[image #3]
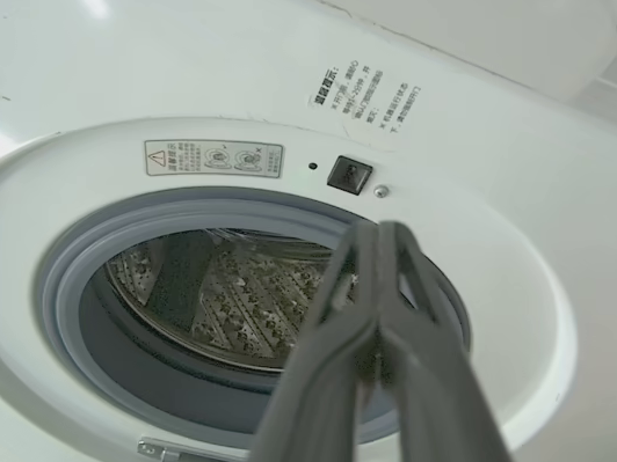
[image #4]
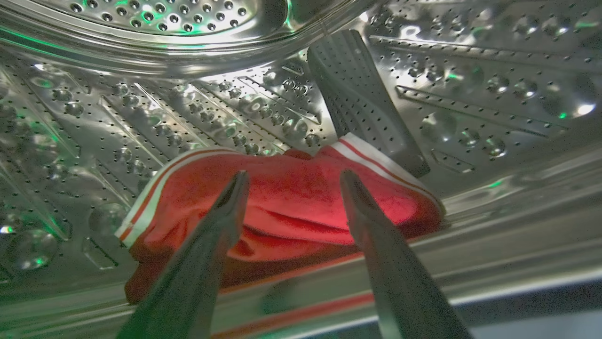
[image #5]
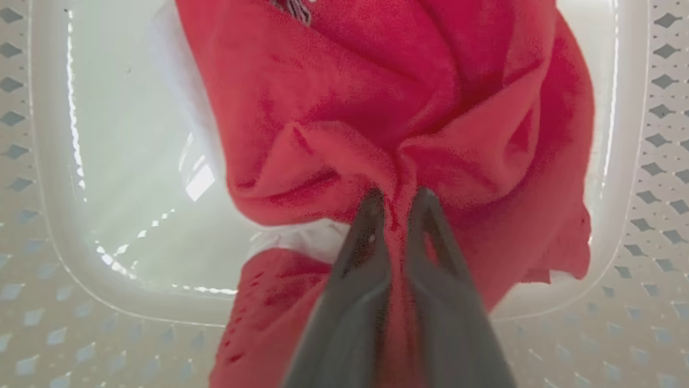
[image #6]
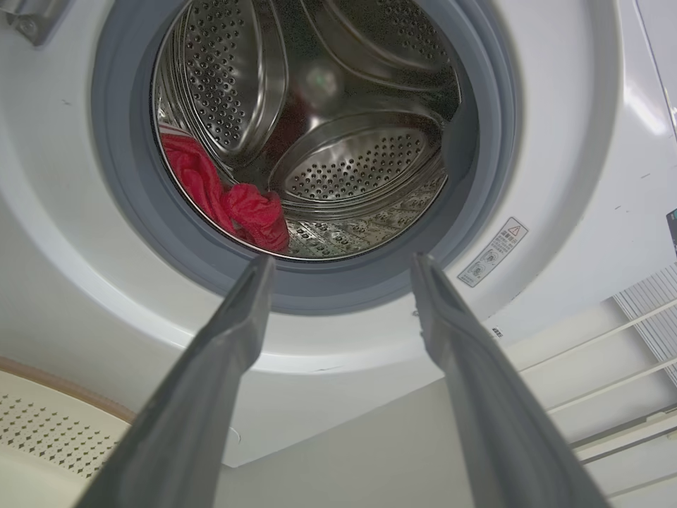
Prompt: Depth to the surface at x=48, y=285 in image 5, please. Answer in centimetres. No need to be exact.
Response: Depth: 20cm.

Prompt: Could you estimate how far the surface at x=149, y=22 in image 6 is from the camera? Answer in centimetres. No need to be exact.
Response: It's about 23cm away.

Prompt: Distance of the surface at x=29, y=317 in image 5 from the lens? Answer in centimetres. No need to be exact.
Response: 18cm, roughly.

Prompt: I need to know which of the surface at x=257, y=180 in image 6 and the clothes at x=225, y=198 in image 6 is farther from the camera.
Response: The surface at x=257, y=180 in image 6 is further away.

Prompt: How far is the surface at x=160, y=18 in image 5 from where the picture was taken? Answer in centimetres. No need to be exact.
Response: Around 21cm.

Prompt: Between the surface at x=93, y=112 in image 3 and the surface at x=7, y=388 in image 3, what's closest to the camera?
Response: The surface at x=93, y=112 in image 3, by the look of it.

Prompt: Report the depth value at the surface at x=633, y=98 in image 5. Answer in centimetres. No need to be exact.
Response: 20cm or so.

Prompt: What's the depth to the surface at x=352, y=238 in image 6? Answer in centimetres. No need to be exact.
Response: Looks like 67cm.

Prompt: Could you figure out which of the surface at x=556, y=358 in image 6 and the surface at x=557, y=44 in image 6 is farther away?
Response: Looks like the surface at x=556, y=358 in image 6.

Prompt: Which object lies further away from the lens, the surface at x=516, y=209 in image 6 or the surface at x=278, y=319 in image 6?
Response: The more distant is the surface at x=278, y=319 in image 6.

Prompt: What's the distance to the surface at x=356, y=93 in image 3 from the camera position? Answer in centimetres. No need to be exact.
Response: Somewhere near 28cm.

